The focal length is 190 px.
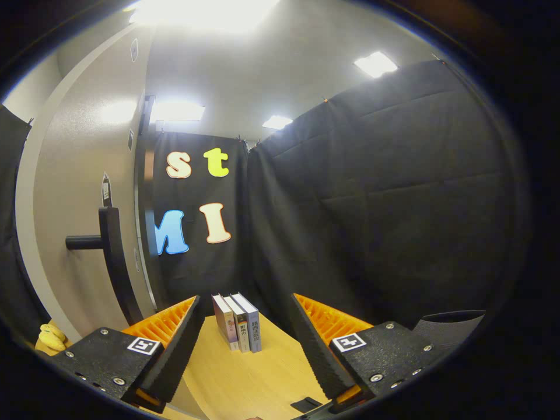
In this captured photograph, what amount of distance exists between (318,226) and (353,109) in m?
0.663

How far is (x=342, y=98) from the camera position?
2.435ft

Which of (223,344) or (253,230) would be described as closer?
(223,344)

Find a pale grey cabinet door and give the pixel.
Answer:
(74,192)

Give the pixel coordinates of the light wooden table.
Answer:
(243, 379)

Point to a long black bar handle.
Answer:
(112, 256)

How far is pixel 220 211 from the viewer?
1.257 m

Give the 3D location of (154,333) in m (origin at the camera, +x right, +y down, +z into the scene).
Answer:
(-0.068, 0.083, 0.070)

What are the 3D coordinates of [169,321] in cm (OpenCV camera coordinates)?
(-6.8, 8.3, 8.8)

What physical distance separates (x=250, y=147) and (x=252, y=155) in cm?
33.3

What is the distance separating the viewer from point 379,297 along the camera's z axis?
24.56 inches

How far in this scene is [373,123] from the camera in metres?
0.641

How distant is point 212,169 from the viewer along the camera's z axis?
4.303 ft

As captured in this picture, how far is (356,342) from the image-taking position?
6.6 centimetres

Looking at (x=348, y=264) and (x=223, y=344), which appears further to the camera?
(x=348, y=264)

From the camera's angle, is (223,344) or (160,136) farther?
(160,136)

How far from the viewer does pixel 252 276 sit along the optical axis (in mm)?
1244

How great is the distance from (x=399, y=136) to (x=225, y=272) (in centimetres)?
127.0

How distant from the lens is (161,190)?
1.058 meters

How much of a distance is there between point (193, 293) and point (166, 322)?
1.170 meters
